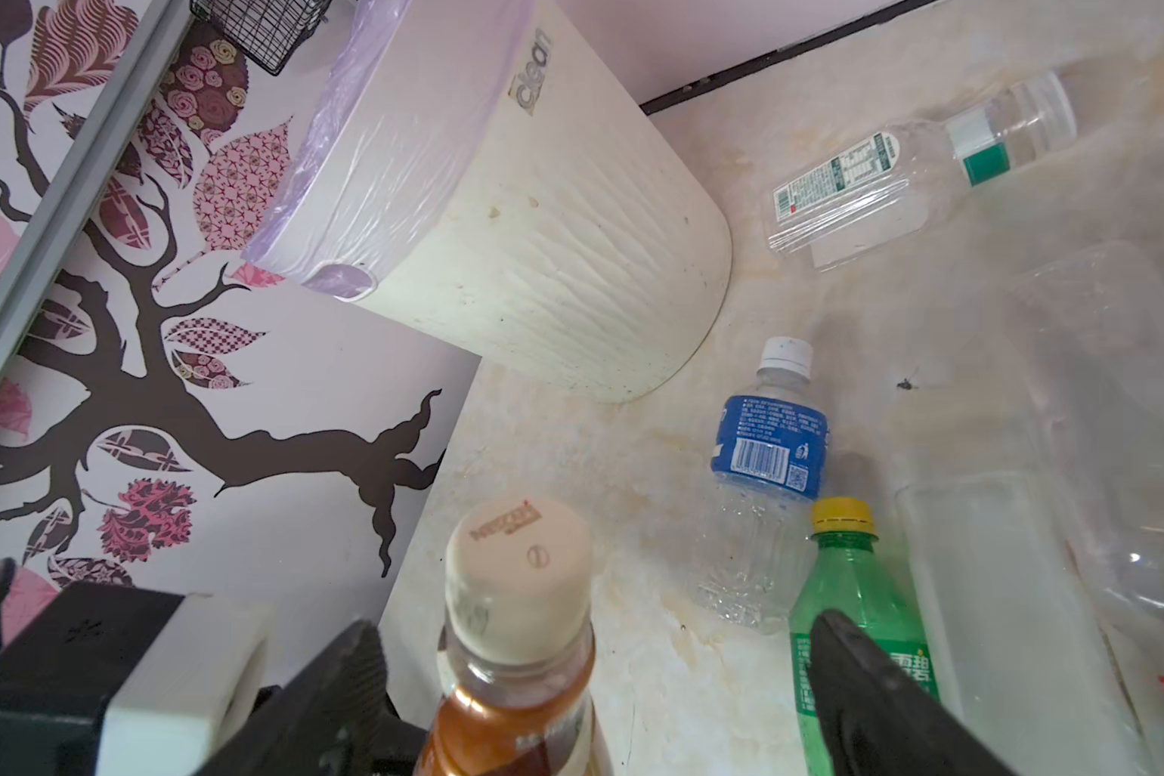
Q: If you traced a finger across the picture starting from its right side, would it hit the cream cap at column 518, row 572 after the green-and-white label at column 844, row 175?
A: yes
Q: If you stood facing the lens, would the cream cap at column 518, row 572 be on your right compared to the blue-labelled bottle at column 764, row 455?
A: yes
Q: If the image were rotated by four quarter turns, would the green-and-white label at column 844, row 175 sit on the left or right?
A: right
